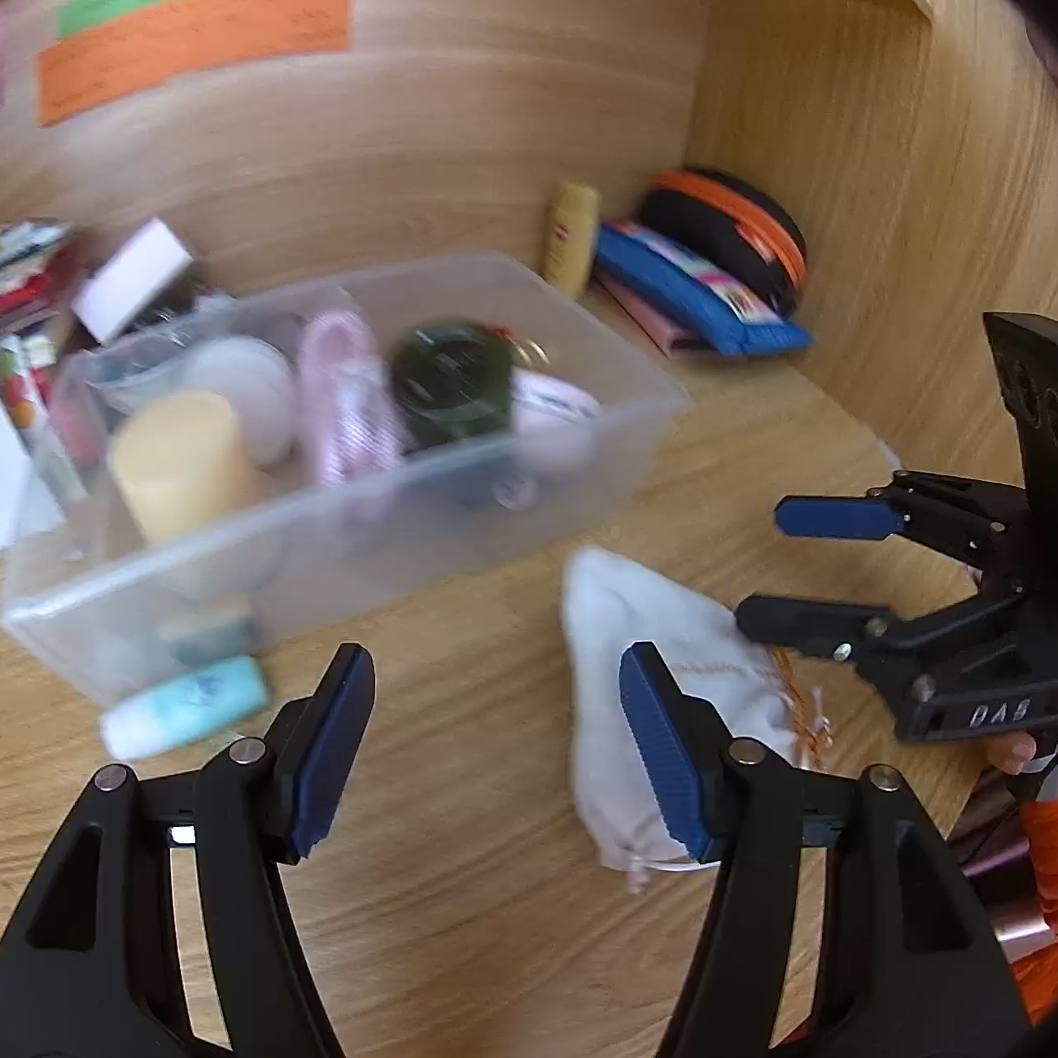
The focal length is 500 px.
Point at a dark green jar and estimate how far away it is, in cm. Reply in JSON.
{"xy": [449, 382], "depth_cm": 14.0}
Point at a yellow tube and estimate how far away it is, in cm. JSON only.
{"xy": [570, 237], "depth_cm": 34.5}
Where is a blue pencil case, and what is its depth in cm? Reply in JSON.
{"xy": [693, 294], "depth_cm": 30.2}
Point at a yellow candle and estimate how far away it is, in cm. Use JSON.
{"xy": [181, 464], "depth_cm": 14.3}
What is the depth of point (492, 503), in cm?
16.5
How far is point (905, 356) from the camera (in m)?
0.264
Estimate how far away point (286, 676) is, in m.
0.172
